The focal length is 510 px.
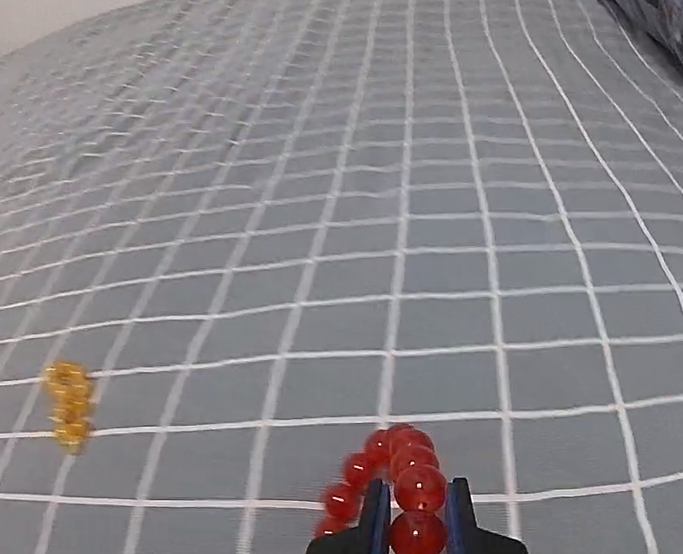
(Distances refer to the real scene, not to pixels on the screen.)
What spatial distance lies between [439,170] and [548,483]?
24.1cm

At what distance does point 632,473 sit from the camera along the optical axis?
157 millimetres

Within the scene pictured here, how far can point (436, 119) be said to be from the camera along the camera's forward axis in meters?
0.419

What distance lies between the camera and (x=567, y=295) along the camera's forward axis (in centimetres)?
23.7

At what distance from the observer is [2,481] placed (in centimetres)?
20.2

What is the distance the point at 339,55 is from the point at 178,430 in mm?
501

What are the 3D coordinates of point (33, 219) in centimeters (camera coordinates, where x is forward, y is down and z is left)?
(41.5, -6.6, 28.9)

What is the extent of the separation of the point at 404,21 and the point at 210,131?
332 millimetres

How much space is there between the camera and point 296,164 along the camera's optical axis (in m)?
0.392

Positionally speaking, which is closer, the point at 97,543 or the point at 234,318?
the point at 97,543

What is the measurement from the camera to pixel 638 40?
0.558 metres

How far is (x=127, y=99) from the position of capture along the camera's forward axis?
606 mm

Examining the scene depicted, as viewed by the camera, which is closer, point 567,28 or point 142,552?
point 142,552

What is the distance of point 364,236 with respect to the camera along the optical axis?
0.300 meters

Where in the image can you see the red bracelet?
(401, 494)

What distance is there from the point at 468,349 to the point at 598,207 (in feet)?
0.495

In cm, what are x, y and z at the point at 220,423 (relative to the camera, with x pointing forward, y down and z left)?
(21.0, 6.1, 5.3)

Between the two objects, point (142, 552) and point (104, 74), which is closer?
point (142, 552)
